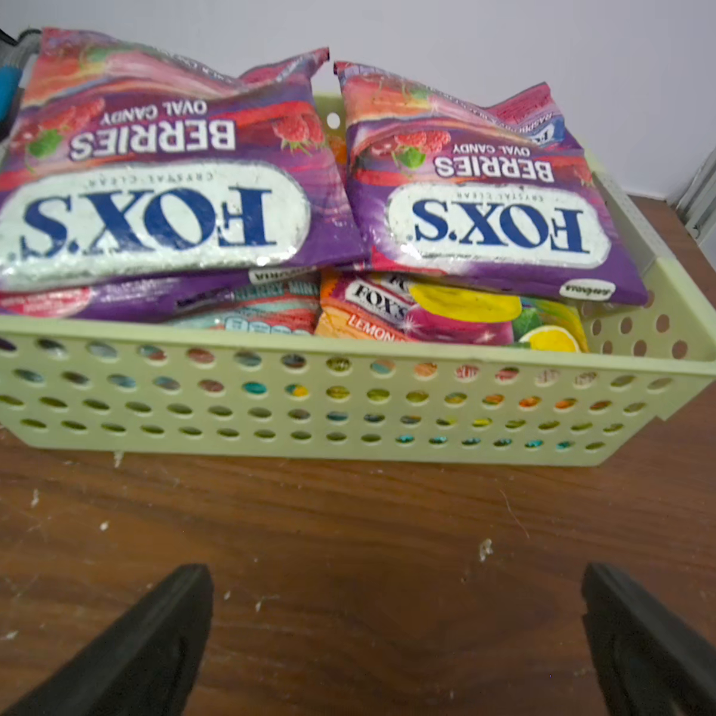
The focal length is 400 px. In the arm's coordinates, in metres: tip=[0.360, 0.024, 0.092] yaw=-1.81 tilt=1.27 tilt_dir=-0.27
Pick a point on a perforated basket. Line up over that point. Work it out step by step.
Perforated basket: at (286, 403)
Where the gripper would land: (361, 665)
Gap right in the image ≈ -0.035 m
Gap up in the image ≈ 0.069 m
Image right, in the arm's axes = (cos(yaw), sin(yaw)) = (cos(-1.81), sin(-1.81)) = (-0.237, -0.972)
Image up, in the arm's axes = (-sin(yaw), cos(yaw)) = (0.972, -0.237)
Move = gap right × image right + gap up × image up = -0.035 × (-0.237, -0.972) + 0.069 × (0.972, -0.237) = (0.075, 0.018) m
Goal = tip + move = (0.360, 0.024) + (0.075, 0.018) = (0.435, 0.042) m
Length of the move = √(0.075² + 0.018²) = 0.077 m
Lined up to begin with (within 0.02 m)? 0.077 ≥ 0.02, so no
